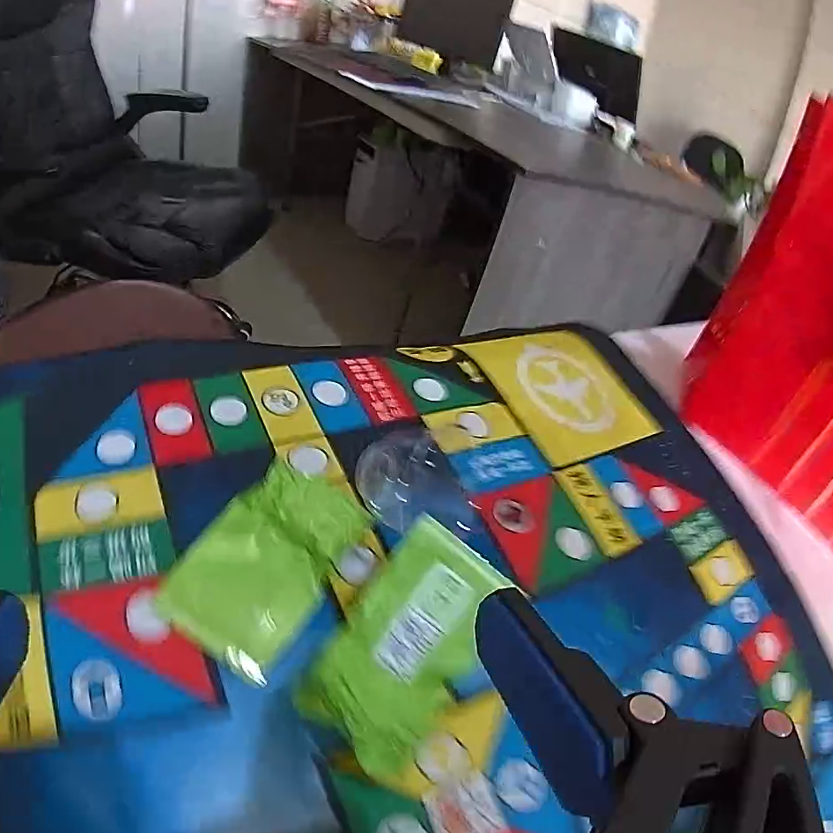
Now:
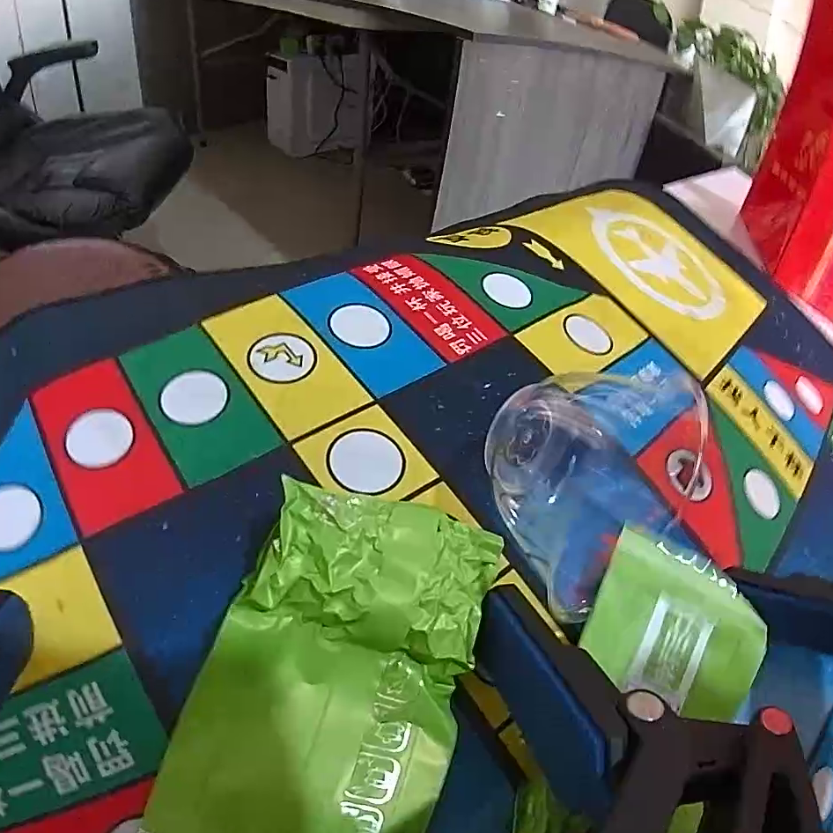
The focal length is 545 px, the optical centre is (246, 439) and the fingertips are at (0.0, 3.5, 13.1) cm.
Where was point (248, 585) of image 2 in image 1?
[239, 497]
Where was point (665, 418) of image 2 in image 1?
[509, 481]
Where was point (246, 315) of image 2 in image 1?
[268, 374]
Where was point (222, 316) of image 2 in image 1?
[254, 371]
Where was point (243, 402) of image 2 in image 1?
[254, 419]
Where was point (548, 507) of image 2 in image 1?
[401, 505]
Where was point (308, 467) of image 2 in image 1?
[279, 457]
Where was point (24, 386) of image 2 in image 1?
[135, 381]
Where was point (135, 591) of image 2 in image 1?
[178, 493]
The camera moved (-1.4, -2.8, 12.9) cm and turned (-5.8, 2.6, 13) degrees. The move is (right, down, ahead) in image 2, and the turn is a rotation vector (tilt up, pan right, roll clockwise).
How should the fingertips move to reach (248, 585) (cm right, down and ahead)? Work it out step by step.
Match in image 1: (239, 497)
Lens distortion: small
Without the rotation = (239, 497) rotated by (5.8, -2.6, -13) degrees = (221, 445)
Parallax in y = 445 − 585 = -140 px
Pixels from centre = 445 − 439 = 6 px
Depth = (focal length × move down − pixels from centre × move ahead) / parallax = (545 × (-2.8) − 6 × 12.9) / (-140) = (-1526 − 77.4) / (-140) = -1603.4 / (-140) = 11.5 cm
Right of the camera = (x − centre x) × depth / focal length = (248 − 246) × 11.5 / 545 = 0.0 cm
Down from the camera = (y − centre y) × depth / focal length = (585 − 439) × 11.5 / 545 = 3.1 cm
From the fingertips = (right, down, depth) − fingertips = (0.0, 3.1, 11.5) − (0.0, 3.5, 13.1) = (0.0, -0.4, -1.6) cm
Between the fingers? yes
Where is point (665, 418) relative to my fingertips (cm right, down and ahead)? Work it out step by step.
Match in image 1: (509, 481)
Lens distortion: too large to triangulate
Depth by eye ≈ 14.3 cm
Right of the camera ≈ 14.1 cm
Down from the camera ≈ -0.7 cm
From the fingertips = (right, down, depth) − fingertips = (14.1, -0.7, 14.3) − (0.0, 3.5, 13.1) = (14.1, -4.2, 1.2) cm
Between the fingers? no
